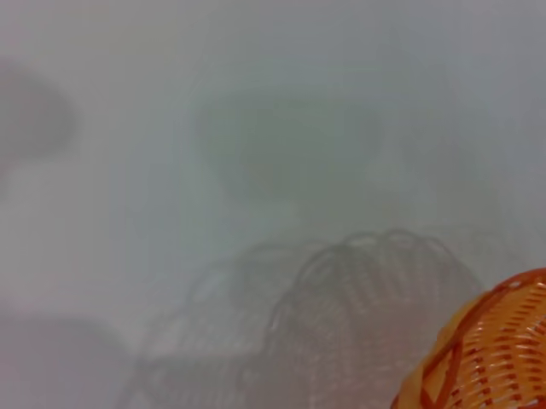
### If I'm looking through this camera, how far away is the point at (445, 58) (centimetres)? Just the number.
35.1

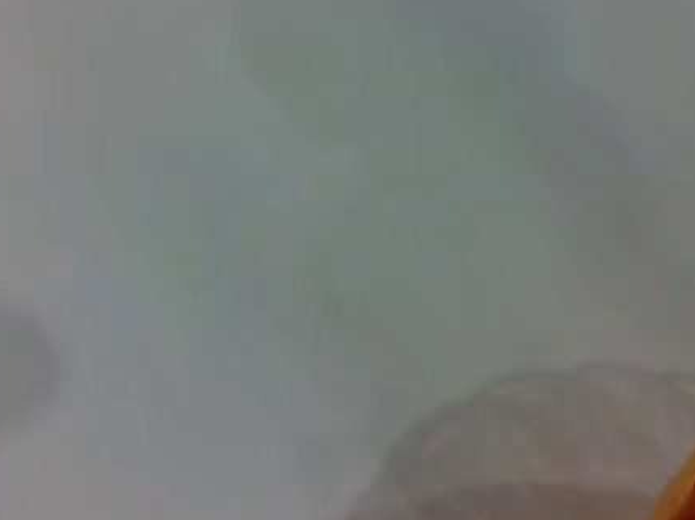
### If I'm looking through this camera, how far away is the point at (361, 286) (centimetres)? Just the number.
27.2

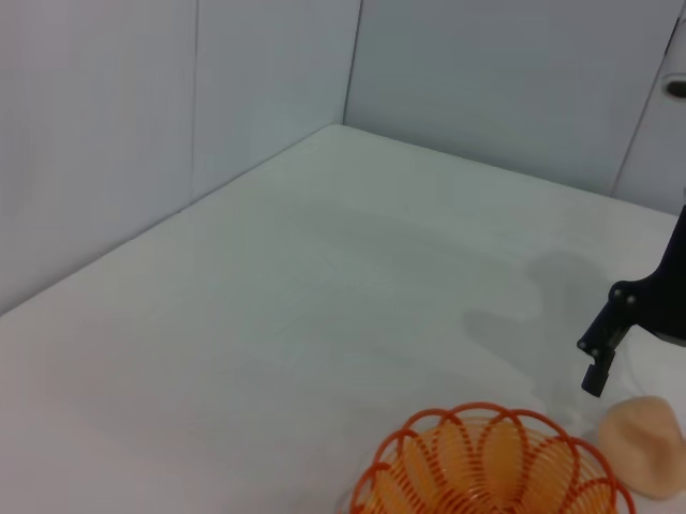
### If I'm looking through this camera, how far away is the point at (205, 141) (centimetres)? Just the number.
63.9

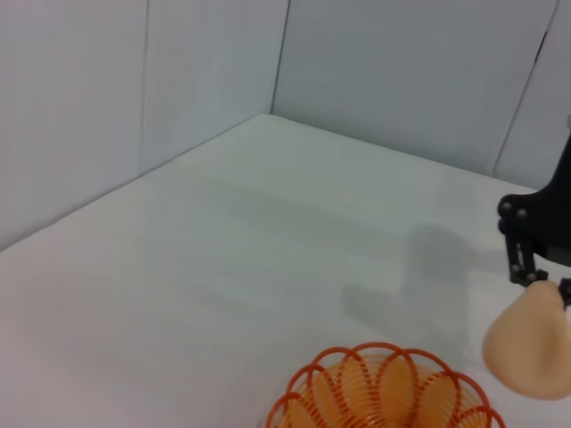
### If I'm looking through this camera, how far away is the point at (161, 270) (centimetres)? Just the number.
48.9

